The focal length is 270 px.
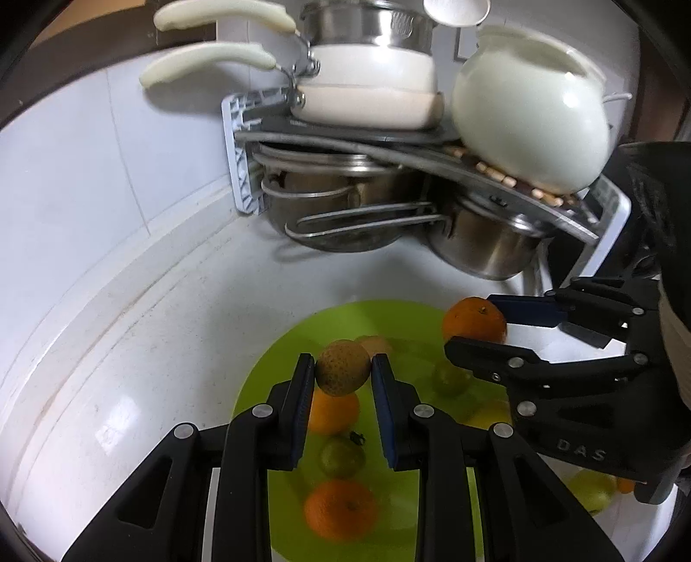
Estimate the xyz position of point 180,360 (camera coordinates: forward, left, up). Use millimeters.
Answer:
(193, 139, -57)

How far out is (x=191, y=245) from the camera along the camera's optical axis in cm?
28.3

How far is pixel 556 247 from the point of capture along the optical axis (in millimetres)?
292

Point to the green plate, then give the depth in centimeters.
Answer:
(276, 345), 18.8 centimeters

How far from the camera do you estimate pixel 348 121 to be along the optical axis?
0.203 m

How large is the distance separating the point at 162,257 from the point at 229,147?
145 mm

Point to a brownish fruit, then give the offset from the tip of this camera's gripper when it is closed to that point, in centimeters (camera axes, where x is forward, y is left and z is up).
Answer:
[343, 367], offset (-2.0, -0.1, 0.4)

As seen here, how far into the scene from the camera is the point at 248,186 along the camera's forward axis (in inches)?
11.87

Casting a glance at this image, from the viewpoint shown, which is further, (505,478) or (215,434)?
(215,434)

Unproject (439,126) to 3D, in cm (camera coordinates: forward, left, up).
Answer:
(22.3, -9.9, 17.3)

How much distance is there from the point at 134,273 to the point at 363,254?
25.7 centimetres

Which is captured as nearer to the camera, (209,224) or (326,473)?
(326,473)

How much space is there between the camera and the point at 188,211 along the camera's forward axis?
0.266m

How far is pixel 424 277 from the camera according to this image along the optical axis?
0.901 feet

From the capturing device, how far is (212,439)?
6.5 cm

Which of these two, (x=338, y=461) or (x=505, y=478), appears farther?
(x=338, y=461)

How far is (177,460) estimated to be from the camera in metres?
0.049

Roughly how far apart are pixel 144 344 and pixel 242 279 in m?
0.124

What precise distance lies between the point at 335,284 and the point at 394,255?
83mm
